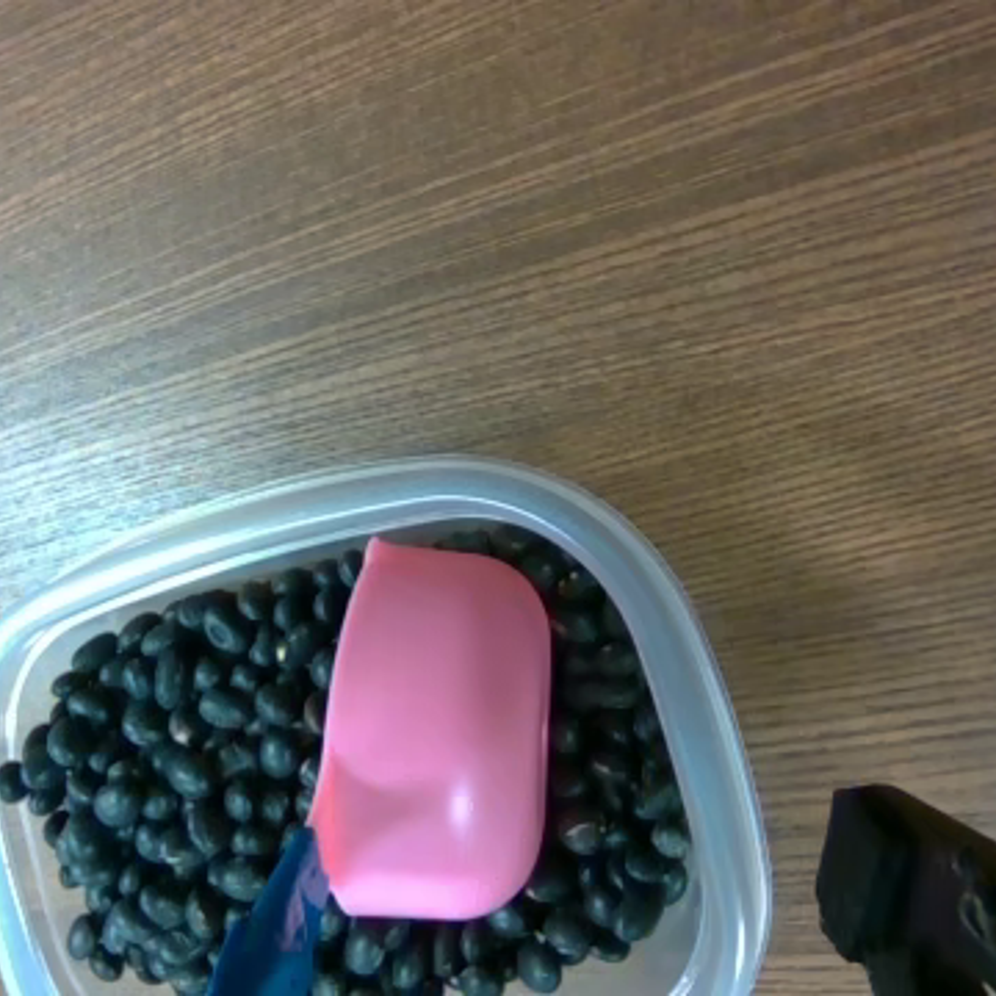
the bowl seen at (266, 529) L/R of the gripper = left
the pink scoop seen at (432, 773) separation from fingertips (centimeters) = 6.3
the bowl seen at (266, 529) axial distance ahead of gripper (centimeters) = 8.5
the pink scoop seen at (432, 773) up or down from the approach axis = down
